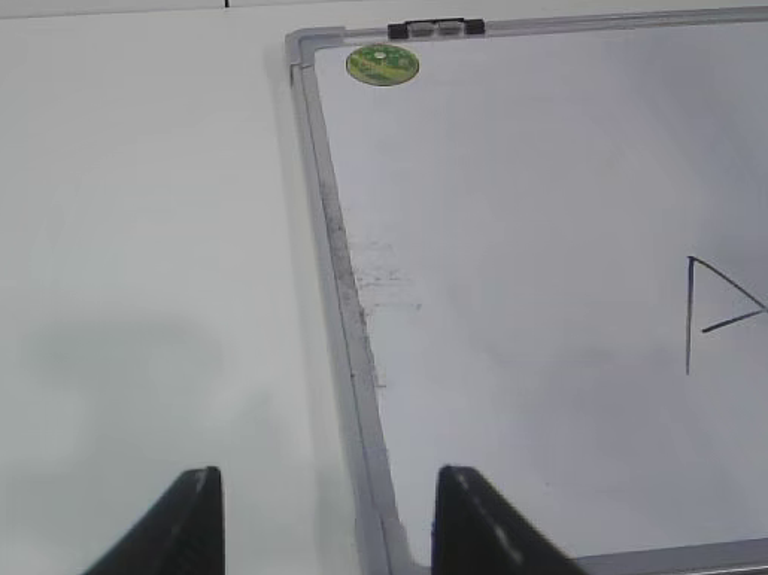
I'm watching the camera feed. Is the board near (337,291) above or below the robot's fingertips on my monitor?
above
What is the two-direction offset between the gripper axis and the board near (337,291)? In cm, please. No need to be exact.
right: 1, down: 5
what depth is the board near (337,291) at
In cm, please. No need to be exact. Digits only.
40
